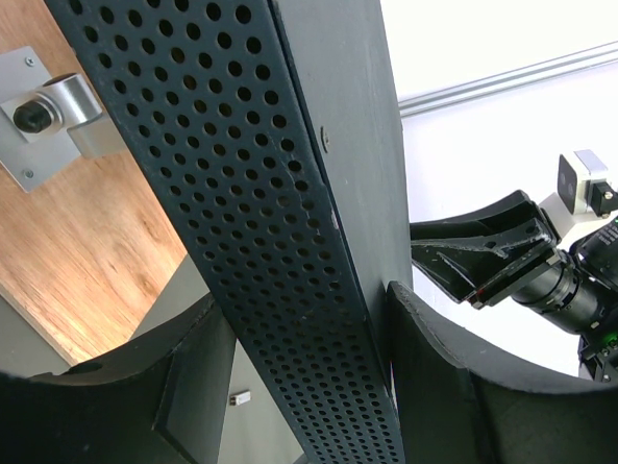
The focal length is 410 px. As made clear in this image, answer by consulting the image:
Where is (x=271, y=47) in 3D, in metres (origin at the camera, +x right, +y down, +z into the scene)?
(-0.007, -0.034, 0.075)

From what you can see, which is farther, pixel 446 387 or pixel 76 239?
pixel 76 239

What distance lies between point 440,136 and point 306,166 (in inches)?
35.71

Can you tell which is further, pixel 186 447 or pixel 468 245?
pixel 468 245

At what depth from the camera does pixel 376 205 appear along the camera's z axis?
15.9 cm

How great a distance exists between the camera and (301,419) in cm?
15.1

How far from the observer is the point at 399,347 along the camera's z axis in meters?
0.119

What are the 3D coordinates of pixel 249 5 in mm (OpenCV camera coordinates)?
(-10, -40, 71)

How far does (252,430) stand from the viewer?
0.616 metres

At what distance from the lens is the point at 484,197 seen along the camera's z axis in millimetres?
882

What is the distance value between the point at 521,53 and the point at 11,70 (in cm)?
88.5

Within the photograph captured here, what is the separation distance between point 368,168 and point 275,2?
8.6 centimetres

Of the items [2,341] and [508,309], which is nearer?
[2,341]

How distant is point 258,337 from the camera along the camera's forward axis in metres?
0.125

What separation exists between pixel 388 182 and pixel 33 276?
304 mm

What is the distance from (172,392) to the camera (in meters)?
0.078

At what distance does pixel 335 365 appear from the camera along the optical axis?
0.128 meters

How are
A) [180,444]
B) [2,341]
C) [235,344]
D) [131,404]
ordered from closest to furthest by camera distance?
1. [131,404]
2. [180,444]
3. [235,344]
4. [2,341]

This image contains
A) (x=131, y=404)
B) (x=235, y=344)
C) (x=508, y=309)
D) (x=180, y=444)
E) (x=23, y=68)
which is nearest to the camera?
(x=131, y=404)

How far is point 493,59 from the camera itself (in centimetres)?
85.4

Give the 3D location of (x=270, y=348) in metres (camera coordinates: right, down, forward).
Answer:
(-0.012, 0.037, 0.128)

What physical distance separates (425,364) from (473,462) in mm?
25

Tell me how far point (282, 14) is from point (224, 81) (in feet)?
0.055
